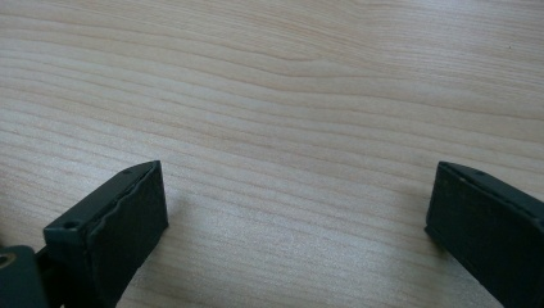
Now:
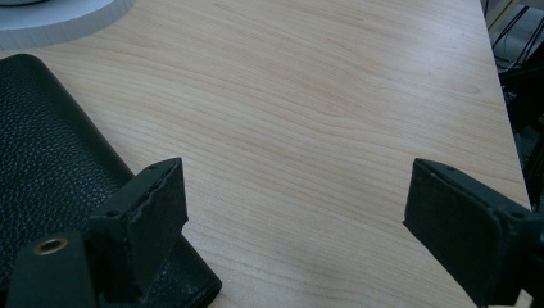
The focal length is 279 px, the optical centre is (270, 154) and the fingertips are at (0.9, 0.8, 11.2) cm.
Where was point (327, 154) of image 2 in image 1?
[290, 124]
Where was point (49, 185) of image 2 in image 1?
out of view
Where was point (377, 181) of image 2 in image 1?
[371, 158]
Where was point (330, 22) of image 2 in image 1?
out of view
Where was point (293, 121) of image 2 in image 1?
[237, 78]
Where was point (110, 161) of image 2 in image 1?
out of view
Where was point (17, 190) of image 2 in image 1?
out of view
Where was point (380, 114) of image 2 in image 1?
[374, 47]
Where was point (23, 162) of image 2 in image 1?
out of view
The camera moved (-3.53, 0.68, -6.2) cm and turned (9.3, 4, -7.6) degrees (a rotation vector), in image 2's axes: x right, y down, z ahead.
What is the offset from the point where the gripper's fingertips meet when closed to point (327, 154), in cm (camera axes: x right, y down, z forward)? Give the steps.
Match in image 1: (290, 124)
Lens distortion: small
Corrected for the turn = (290, 124) rotated by (-9.3, -4, 7.6) degrees = (271, 171)
Shift in x = 271 - 327 = -56 px
Pixels from centre = 271 - 270 = 1 px
Depth = (focal length * move right - pixels from centre * move ahead) / shift = (279 * (-3.53) - 1 * (-6.2)) / (-56) = (-984.87 - (-6.2)) / (-56) = -978.67 / (-56) = 17.5 cm
Right of the camera = (x - centre x) * depth / focal length = (327 - 270) * 17.5 / 279 = 3.6 cm
Down from the camera = (y - centre y) * depth / focal length = (154 - 154) * 17.5 / 279 = 0.0 cm
Offset = (right, down, depth) - fingertips = (3.6, 0.0, 17.5) - (0.9, 0.8, 11.2) = (2.7, -0.8, 6.3) cm
Would the fingertips close on that exact spot? no
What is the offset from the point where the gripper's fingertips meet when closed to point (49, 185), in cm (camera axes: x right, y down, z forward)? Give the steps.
Match in image 1: out of view, so can't triangulate
Depth by eye ≈ 12.2 cm
Right of the camera = (x - centre x) * depth / focal length = (49 - 270) * 12.2 / 279 = -9.7 cm
Down from the camera = (y - centre y) * depth / focal length = (185 - 154) * 12.2 / 279 = 1.4 cm
Offset = (right, down, depth) - fingertips = (-9.7, 1.4, 12.2) - (0.9, 0.8, 11.2) = (-10.6, 0.6, 1.0) cm
Would the fingertips close on that exact spot? no
